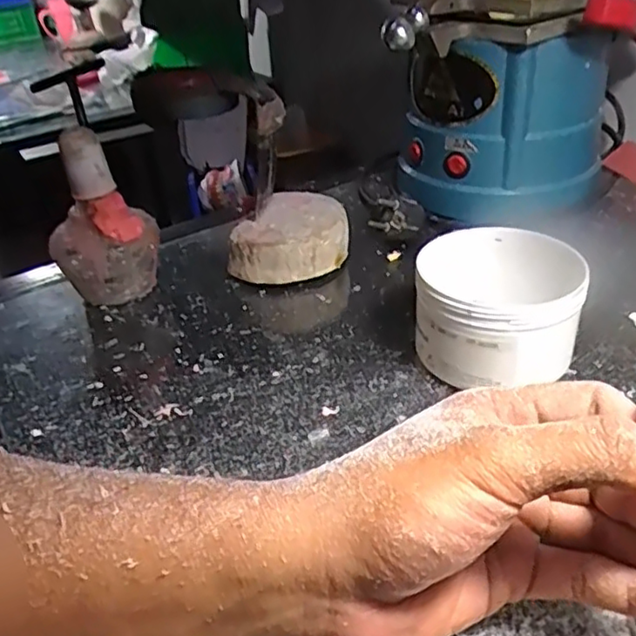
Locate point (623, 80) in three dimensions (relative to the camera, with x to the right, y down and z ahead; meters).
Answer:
(0.278, -0.216, 0.576)

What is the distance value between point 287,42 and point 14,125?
457 mm

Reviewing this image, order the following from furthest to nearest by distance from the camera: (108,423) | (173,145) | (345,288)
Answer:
(173,145)
(345,288)
(108,423)

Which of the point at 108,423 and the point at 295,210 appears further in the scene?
the point at 295,210

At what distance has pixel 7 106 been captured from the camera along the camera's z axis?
3.547ft

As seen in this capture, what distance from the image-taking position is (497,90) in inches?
18.49

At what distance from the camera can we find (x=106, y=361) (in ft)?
1.318

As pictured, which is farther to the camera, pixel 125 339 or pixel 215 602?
pixel 125 339

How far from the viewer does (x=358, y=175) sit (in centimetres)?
63.9

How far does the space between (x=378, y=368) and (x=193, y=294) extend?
16.3cm

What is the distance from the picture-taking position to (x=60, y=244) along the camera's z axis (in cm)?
44.2

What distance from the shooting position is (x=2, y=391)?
38.5 cm

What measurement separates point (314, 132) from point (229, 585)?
888 mm

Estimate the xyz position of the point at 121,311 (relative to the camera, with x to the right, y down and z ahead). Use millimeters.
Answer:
(-141, -5, 455)

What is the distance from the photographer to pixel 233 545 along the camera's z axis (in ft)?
0.647

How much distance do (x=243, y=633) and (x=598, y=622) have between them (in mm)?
135

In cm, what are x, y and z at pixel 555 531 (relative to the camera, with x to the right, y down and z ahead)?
(8.5, 7.7, 22.8)

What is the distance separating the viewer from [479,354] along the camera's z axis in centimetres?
33.7

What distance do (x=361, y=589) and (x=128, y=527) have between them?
7.8cm

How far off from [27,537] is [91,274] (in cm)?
25.9

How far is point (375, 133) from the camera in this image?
1.071 metres

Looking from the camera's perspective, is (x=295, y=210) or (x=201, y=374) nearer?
(x=201, y=374)

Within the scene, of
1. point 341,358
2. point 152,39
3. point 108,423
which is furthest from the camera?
point 152,39
